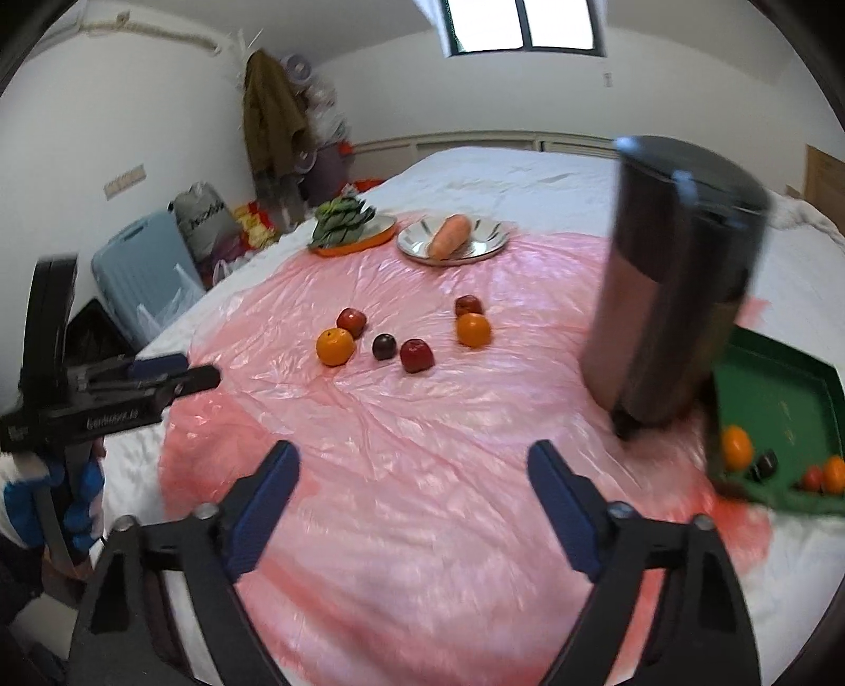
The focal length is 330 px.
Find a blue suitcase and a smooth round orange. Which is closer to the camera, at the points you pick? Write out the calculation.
Blue suitcase: at (145, 277), depth ≈ 101.0 cm
Smooth round orange: at (336, 344), depth ≈ 34.7 cm
Depths: 34.7 < 101.0
Closer to the camera: smooth round orange
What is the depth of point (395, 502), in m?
0.212
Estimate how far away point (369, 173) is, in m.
2.044
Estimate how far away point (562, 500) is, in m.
0.080
